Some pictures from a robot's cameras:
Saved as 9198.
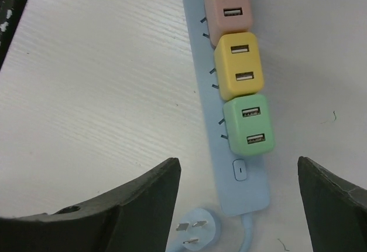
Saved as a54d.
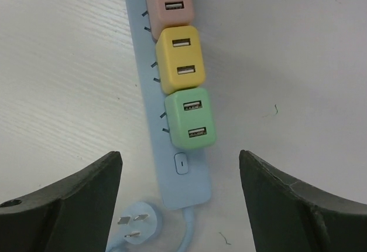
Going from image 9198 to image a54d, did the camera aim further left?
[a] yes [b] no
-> [b]
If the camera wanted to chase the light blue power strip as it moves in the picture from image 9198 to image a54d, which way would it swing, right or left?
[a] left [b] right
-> [a]
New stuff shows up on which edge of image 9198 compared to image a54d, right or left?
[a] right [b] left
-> [b]
